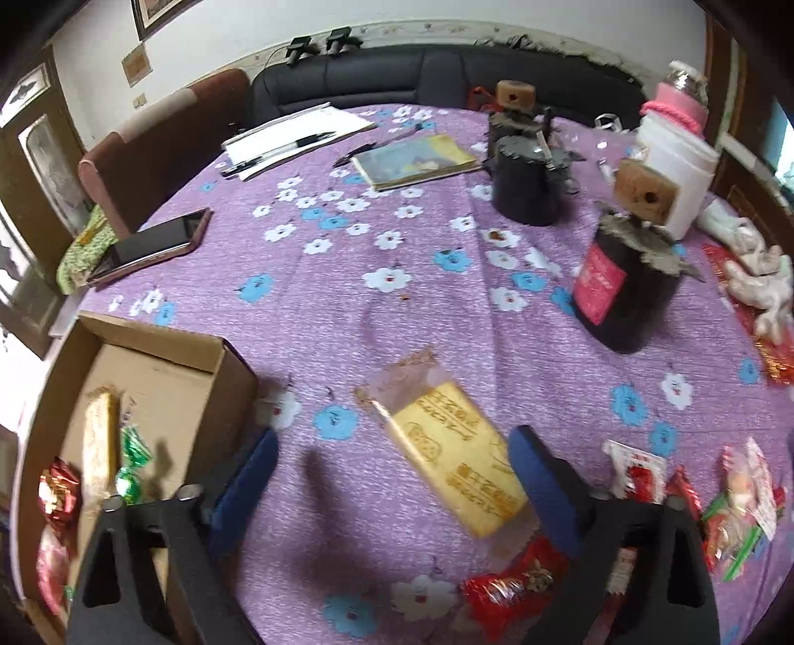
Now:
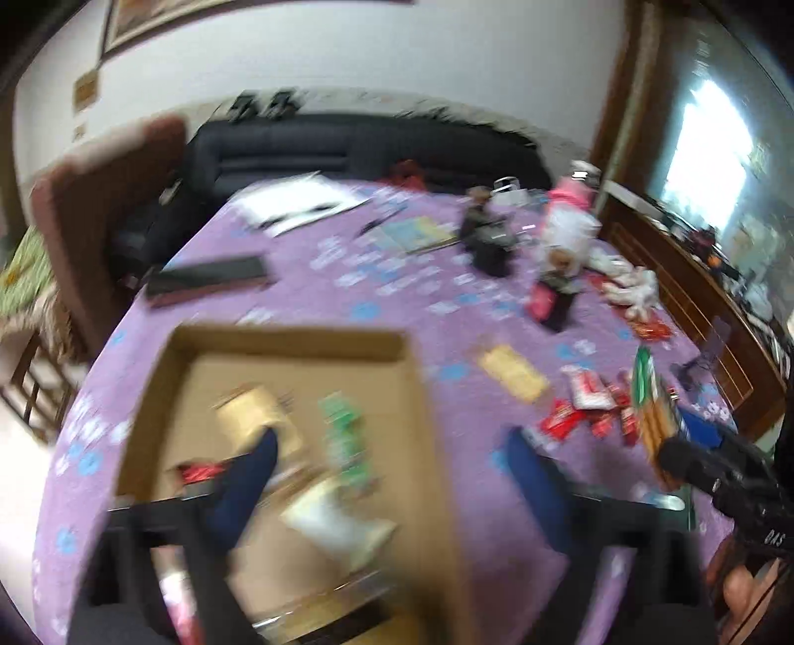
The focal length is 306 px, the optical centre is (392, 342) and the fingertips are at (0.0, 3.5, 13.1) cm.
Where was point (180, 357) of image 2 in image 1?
[84, 349]
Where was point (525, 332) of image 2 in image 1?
[554, 345]
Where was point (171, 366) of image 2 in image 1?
[73, 360]
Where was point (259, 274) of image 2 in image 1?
[183, 241]
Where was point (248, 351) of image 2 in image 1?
[126, 346]
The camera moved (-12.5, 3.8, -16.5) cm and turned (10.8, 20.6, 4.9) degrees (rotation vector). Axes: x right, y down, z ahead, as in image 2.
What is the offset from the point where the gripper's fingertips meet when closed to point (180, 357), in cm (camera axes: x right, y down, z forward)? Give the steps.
Same point in image 1: (84, 349)
Lens distortion: too large to triangulate
Estimated depth ≈ 21.8 cm
Right of the camera ≈ -18.3 cm
Down from the camera ≈ 1.4 cm
From the fingertips = (right, down, depth) − fingertips = (-18.3, 1.4, 21.8) − (0.0, 3.5, 13.1) = (-18.3, -2.1, 8.7) cm
Between the fingers? no
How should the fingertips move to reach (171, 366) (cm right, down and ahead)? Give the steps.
Same point in image 1: (73, 360)
Lens distortion: too large to triangulate
Estimated depth ≈ 20.3 cm
Right of the camera ≈ -18.2 cm
Down from the camera ≈ 2.0 cm
From the fingertips = (right, down, depth) − fingertips = (-18.2, 2.0, 20.3) − (0.0, 3.5, 13.1) = (-18.2, -1.5, 7.2) cm
Between the fingers? no
